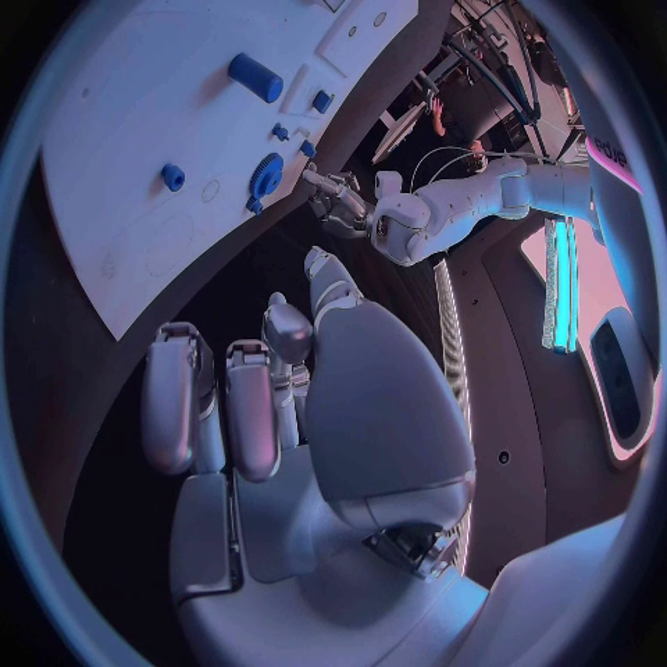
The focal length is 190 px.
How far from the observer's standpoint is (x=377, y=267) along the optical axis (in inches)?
52.03

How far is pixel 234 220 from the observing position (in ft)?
0.791

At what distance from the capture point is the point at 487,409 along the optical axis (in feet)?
3.473

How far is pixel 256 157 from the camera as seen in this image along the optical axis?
182 millimetres

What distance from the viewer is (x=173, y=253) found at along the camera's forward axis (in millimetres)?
156

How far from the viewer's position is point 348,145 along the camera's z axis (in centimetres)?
46.7

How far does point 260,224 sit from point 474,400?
1.645 meters

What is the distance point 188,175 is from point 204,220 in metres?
0.071

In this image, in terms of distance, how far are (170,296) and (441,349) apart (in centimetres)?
201.2

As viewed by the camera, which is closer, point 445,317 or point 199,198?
point 199,198

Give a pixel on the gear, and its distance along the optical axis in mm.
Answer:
[266, 175], 212 mm

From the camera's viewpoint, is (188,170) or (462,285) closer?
(188,170)

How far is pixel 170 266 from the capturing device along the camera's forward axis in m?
0.162

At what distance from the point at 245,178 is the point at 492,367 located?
179.1 cm

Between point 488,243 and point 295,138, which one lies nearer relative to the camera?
point 295,138

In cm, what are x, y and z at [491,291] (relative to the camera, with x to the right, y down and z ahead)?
(172.5, -35.6, 152.1)

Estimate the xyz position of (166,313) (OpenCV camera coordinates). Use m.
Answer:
(-0.242, -0.023, 0.215)

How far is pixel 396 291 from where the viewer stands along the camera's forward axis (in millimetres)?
1418
